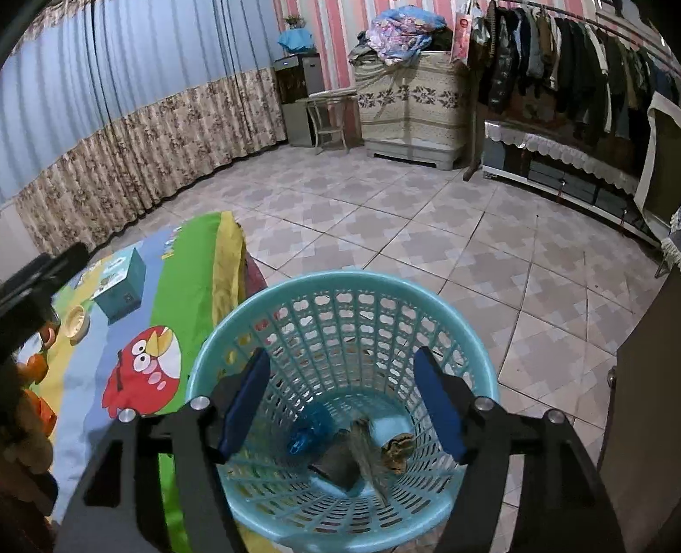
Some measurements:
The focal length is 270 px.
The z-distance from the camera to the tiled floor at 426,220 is 48.8in.
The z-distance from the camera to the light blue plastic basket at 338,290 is 10.9in.
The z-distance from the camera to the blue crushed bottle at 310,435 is 12.2in.
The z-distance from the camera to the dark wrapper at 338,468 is 11.0in.
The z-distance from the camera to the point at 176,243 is 16.0in.
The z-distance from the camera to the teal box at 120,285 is 11.0in.
